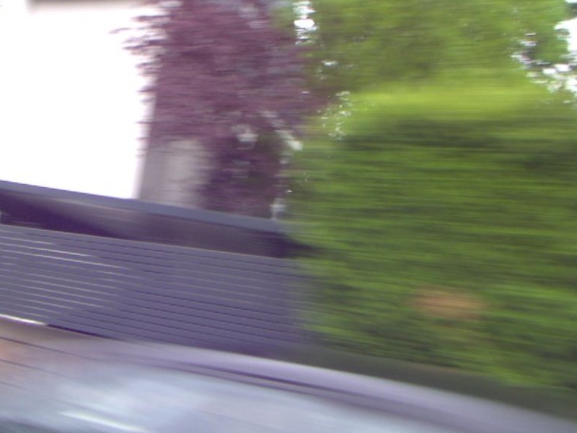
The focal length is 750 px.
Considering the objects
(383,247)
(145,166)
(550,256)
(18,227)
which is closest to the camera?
(550,256)

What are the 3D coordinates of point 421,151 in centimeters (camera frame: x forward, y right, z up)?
(620, 97, 46)

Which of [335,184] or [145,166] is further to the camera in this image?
[145,166]

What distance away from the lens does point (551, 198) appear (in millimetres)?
5853

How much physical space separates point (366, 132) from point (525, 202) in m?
1.31

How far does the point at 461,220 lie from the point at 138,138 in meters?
10.6

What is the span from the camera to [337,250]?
6.32 metres

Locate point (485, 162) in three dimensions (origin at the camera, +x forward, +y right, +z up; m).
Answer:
(6.05, 1.39, 0.36)

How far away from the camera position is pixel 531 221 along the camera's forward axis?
19.2 feet

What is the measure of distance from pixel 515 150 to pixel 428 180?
609 millimetres

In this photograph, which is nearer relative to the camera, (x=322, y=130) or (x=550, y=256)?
(x=550, y=256)

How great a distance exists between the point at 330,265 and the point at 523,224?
1.42 metres

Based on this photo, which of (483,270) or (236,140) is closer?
(483,270)

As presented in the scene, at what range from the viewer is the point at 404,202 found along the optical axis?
20.3 ft

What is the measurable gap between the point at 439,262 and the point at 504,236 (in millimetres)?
471

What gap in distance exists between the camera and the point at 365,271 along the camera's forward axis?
20.4ft

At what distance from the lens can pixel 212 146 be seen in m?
14.4

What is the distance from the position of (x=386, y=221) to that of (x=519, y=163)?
0.99 metres

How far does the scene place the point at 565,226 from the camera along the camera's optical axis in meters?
5.75

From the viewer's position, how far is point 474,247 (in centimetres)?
599

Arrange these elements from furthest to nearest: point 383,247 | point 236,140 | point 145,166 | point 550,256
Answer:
point 145,166
point 236,140
point 383,247
point 550,256

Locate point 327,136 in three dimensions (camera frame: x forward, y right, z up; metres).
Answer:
(6.52, 0.28, 0.62)

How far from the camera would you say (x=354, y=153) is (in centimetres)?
641
